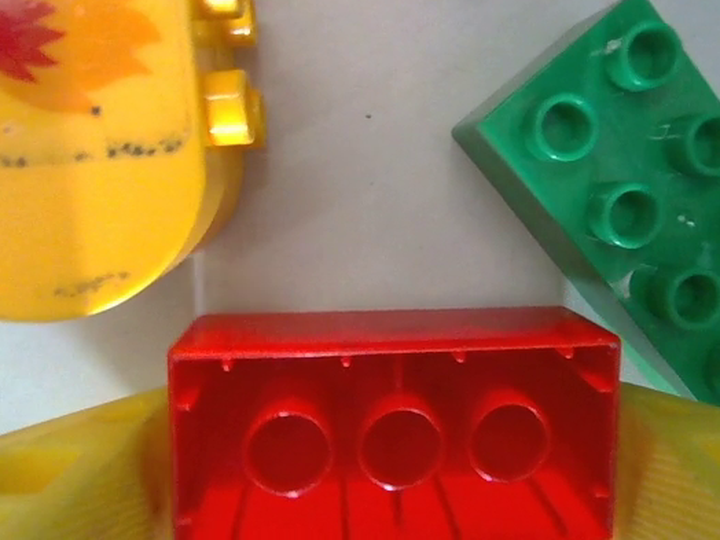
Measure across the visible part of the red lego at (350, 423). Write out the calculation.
Real size ≈ 6.4 cm
Edges: (172, 423), (614, 423)
Size in the image = 614 - 172 = 442 px
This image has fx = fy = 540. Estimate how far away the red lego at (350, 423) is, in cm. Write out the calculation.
Distance = focal length × real size / size in the image = 540 × 6.4 / 442 = 7.8 cm
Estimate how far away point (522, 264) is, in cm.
9.9
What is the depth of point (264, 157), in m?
0.093
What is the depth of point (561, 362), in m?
0.083
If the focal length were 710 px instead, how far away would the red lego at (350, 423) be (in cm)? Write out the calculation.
Distance = focal length × real size / size in the image = 710 × 6.4 / 442 = 10.3 cm
